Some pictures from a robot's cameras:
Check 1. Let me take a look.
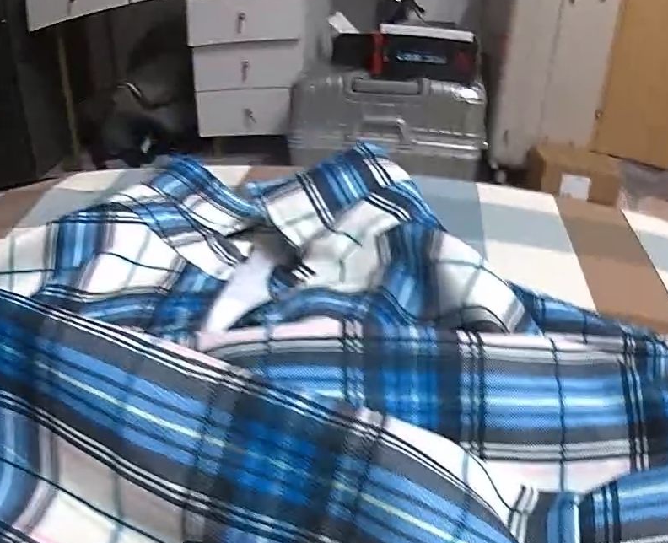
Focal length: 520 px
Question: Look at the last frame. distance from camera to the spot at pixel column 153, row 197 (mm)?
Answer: Around 304 mm.

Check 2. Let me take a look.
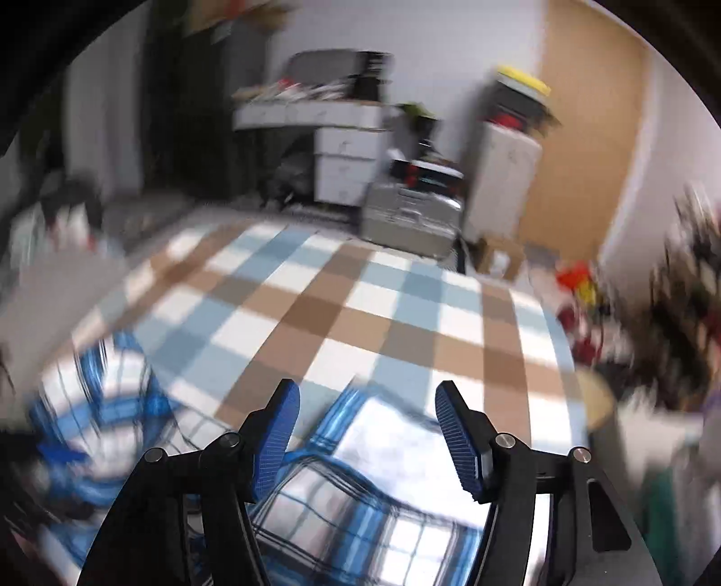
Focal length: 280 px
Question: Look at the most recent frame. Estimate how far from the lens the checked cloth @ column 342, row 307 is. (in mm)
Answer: Around 331 mm.

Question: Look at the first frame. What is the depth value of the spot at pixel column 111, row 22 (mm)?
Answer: Around 1467 mm.

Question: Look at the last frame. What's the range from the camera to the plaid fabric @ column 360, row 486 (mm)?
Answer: Around 153 mm.

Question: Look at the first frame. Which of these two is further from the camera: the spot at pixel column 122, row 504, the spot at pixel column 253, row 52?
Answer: The spot at pixel column 253, row 52.

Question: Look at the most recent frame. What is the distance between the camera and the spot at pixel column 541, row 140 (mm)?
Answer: Around 1170 mm.

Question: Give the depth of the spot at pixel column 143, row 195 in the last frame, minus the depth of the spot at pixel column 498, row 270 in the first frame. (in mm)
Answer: 1317 mm.

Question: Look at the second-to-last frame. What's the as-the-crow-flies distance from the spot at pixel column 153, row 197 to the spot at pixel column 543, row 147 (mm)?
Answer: Around 1098 mm.

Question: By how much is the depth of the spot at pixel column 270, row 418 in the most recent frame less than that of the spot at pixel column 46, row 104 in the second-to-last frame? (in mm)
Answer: 1402 mm.

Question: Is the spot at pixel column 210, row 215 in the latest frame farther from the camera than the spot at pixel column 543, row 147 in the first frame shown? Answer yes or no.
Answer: Yes.

